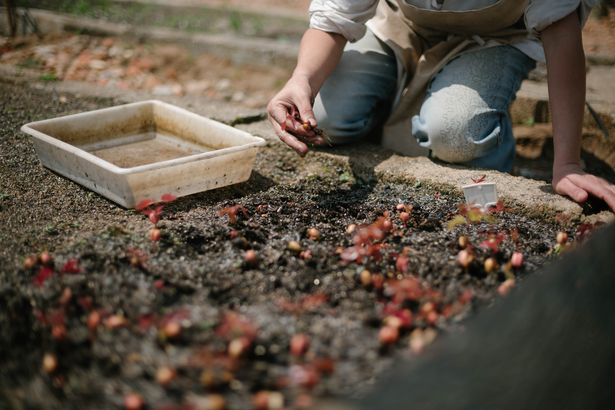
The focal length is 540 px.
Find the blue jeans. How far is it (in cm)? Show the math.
Location: (445, 107)
Endpoints: (321, 91), (507, 107)
Span in the image = sqrt((507 - 321)**2 + (107 - 91)**2) = 187 px
Physical span ~ 39.2 cm
Distance from the camera = focal length * physical span / span in the image = 540 * 39.2 / 187 = 113.2 cm
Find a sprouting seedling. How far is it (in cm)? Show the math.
Location: (154, 214)
Endpoints: (154, 251), (162, 195)
Span in the image = sqrt((162 - 154)**2 + (251 - 195)**2) = 57 px
Physical span ~ 9.0 cm
Distance from the camera = focal length * physical span / span in the image = 540 * 9.0 / 57 = 85.3 cm
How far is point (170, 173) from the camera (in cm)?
88.4
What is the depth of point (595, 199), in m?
0.903
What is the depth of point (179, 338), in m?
0.624
